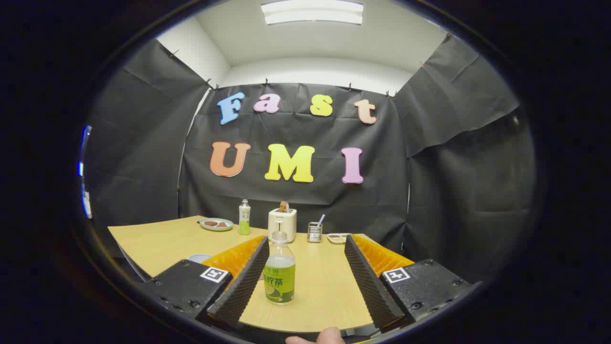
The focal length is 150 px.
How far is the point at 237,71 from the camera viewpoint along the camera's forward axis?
51.87 inches

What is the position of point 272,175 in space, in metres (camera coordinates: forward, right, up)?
(1.000, -0.245, -0.001)

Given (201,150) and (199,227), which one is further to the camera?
(201,150)

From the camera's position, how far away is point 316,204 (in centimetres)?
96.2

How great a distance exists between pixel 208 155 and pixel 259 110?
0.592 m

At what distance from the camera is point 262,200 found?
3.139 ft

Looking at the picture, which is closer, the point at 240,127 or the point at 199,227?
the point at 199,227

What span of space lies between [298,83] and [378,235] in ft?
5.082

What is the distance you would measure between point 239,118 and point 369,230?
137.2cm

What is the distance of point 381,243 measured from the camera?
86.1 cm

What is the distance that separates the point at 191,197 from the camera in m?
0.937

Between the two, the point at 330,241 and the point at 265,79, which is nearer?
the point at 330,241

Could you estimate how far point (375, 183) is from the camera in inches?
38.14

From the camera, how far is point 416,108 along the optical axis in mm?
787

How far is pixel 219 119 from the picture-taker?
3.553 feet

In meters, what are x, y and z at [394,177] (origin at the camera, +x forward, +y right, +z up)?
(0.940, 0.575, -0.019)

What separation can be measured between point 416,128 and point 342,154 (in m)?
0.589

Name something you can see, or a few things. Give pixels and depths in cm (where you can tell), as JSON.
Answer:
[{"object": "clear bottle", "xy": [279, 270]}, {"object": "small metal holder", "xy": [315, 232], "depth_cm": 69.6}, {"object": "pale cup", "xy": [199, 258]}, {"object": "plate", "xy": [216, 224], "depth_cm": 70.7}, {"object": "white toaster", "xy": [281, 224], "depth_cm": 66.6}, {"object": "shallow dish", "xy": [337, 238], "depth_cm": 69.1}]
